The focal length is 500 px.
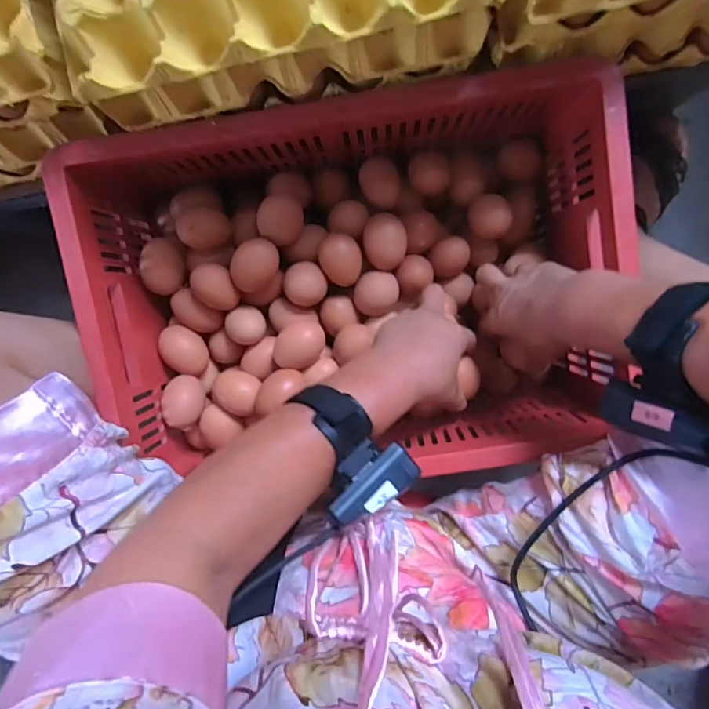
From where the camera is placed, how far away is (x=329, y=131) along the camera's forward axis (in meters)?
0.442

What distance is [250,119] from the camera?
419 mm

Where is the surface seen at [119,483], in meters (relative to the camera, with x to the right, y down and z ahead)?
(-0.156, 0.086, 0.342)

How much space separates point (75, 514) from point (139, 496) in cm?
4.0

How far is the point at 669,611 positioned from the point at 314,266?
15.46 inches

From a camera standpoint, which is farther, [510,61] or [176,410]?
[176,410]

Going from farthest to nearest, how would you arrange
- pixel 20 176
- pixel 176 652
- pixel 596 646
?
pixel 20 176
pixel 596 646
pixel 176 652

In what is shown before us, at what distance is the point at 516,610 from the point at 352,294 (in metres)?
0.319

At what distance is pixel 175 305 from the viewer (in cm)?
52.7

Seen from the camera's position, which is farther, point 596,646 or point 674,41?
point 674,41

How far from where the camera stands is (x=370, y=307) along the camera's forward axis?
0.528 meters

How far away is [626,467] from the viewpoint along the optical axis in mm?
337

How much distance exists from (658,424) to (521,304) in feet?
0.463

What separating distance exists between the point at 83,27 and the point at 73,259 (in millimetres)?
172

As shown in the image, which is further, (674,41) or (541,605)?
(674,41)

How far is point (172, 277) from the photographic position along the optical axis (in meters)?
0.519

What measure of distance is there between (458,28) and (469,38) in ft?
0.036

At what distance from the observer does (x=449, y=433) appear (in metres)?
0.486

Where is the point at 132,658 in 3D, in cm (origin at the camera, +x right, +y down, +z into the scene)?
(-8.6, 11.8, 20.0)

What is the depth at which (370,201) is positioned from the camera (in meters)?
0.518

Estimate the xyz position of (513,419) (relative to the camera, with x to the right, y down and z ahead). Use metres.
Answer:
(0.161, 0.065, 0.503)

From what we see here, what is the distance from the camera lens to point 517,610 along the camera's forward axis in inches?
13.90

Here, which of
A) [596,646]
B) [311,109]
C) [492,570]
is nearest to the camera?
[596,646]
